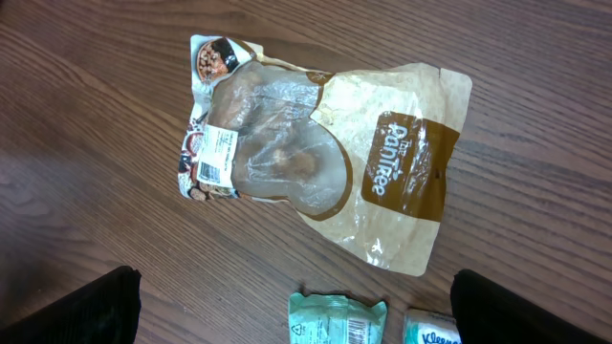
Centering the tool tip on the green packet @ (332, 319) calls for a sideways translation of 2.3 centimetres to the right.
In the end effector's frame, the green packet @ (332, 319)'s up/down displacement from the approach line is 14.0 centimetres down.
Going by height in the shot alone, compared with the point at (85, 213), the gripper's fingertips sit lower.
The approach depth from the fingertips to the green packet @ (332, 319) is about 10.4 centimetres.
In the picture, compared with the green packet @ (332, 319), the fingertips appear higher.
